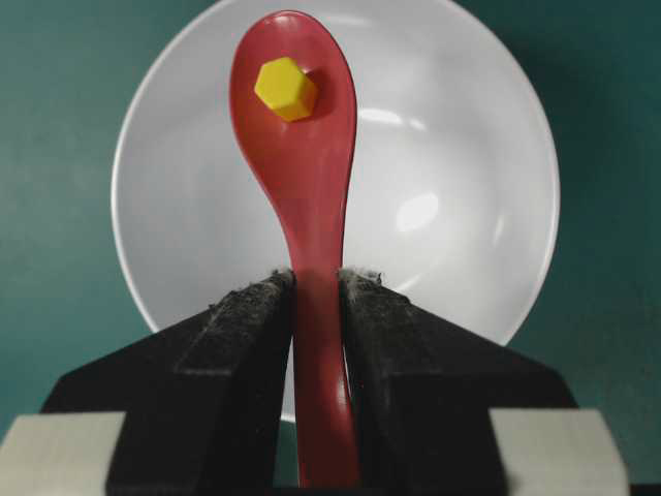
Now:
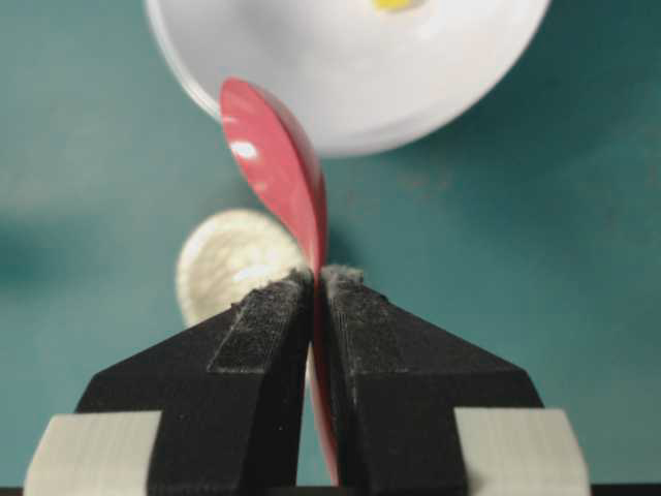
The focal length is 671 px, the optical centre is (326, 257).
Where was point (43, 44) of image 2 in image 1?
out of view
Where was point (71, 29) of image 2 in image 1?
[21, 164]
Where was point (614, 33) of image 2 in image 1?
[590, 275]
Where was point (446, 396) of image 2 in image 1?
on the gripper
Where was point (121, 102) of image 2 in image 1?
[70, 253]
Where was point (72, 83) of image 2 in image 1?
[18, 222]
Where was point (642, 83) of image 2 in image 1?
[612, 330]
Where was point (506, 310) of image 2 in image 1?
out of view
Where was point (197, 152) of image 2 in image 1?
hidden
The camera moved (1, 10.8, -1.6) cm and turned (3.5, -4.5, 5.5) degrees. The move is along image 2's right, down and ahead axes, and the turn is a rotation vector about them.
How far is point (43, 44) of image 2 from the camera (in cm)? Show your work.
In image 1: out of view, so can't triangulate
Depth ≈ 35.7 cm
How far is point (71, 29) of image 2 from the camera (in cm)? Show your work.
In image 1: (21, 164)
Lens distortion: small
Corrected for the turn = (21, 164) rotated by (-3.5, 4.5, -5.5) degrees = (79, 234)
Parallax in y = 234 - 29 = 205 px
Pixels from centre = 234 - 257 = -23 px
Depth = (focal length · move down - pixels from centre · move ahead) / parallax = (671 · 10.8 - (-23) · (-1.6)) / 205 = (7246.8 - 36.8) / 205 = 7210 / 205 = 35.2 cm
